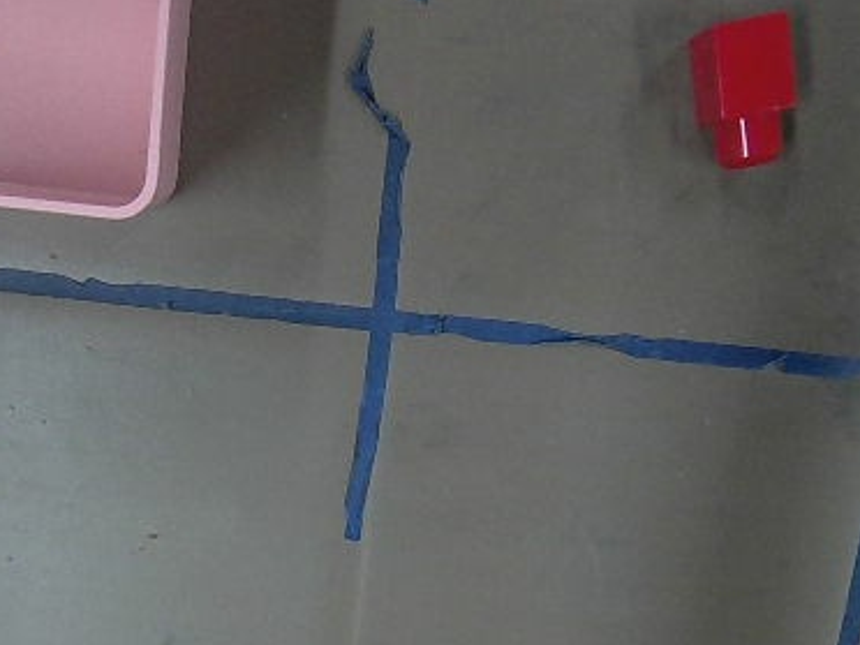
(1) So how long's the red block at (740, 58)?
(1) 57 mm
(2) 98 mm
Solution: 1
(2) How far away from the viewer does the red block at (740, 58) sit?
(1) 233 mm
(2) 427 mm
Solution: 2
